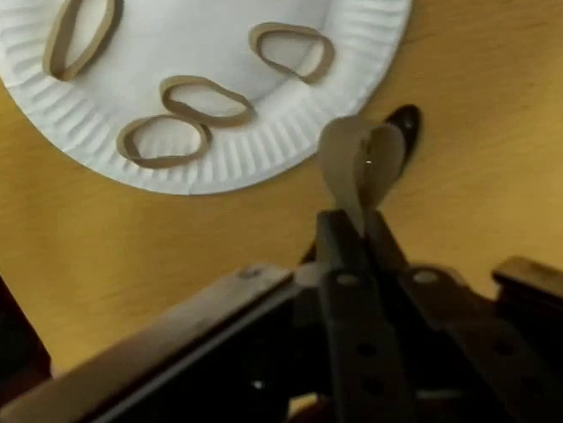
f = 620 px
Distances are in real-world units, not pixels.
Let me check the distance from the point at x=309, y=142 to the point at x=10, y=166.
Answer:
17.7 centimeters
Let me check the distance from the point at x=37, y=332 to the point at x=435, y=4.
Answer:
33.2 centimeters
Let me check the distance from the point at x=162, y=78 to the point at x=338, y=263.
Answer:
23.5 centimeters
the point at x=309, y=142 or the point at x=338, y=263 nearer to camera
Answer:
the point at x=338, y=263
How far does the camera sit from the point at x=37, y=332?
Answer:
41.8 centimeters
